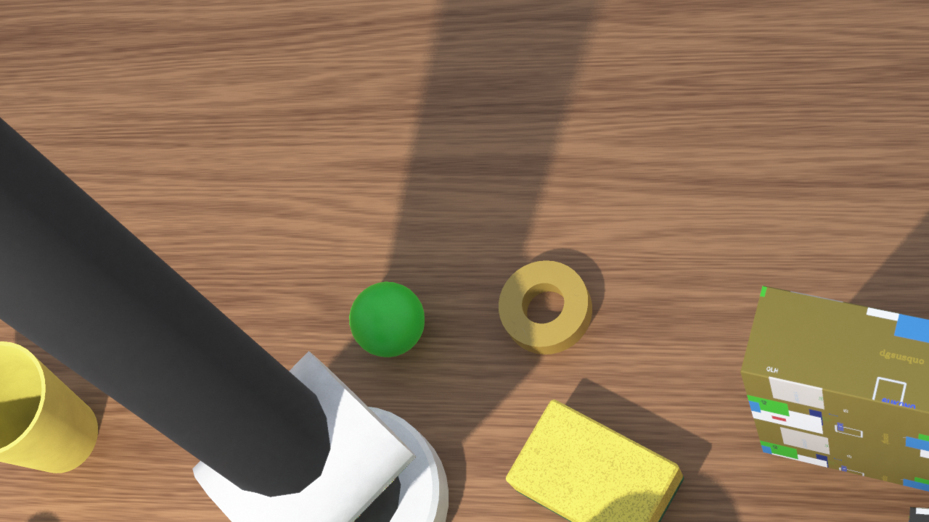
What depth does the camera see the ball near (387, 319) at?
45 inches
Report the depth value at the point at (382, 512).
43 inches
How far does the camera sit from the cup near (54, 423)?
45 inches
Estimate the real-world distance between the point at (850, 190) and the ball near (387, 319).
14 inches
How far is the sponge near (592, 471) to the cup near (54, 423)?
16 inches
